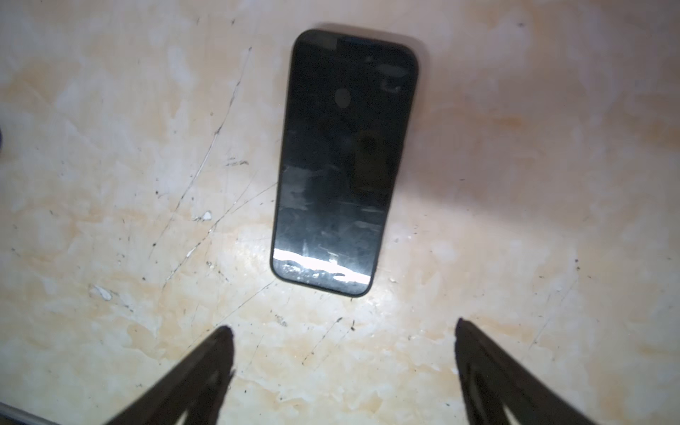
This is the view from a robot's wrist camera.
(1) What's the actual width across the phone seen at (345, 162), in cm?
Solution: 7.5
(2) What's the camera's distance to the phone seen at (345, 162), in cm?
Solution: 14.9
